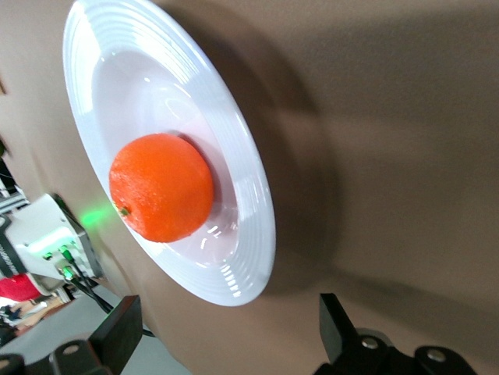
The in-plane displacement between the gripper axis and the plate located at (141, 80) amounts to three inches to the left and five inches up.
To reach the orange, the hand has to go left.
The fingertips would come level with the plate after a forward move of two inches.
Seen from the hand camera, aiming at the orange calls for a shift up.
